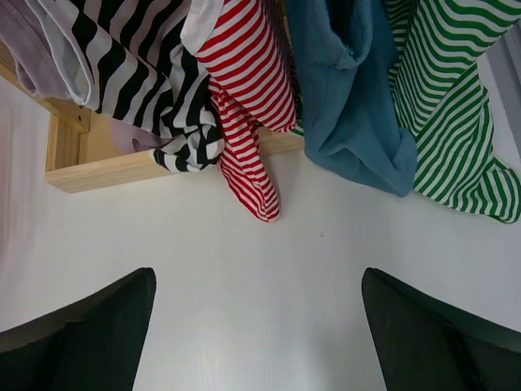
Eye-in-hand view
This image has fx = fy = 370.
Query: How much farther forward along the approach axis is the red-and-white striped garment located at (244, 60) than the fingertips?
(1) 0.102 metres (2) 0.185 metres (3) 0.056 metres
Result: 2
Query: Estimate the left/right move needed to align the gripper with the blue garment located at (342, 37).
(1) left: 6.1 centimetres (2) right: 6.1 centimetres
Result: 2
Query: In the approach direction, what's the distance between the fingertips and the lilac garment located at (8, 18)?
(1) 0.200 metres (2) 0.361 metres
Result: 1
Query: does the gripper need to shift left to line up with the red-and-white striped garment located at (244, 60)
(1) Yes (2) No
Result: 1
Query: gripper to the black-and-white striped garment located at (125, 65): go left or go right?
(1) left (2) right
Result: 1
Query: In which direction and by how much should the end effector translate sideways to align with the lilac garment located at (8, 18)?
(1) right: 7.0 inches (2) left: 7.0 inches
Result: 2
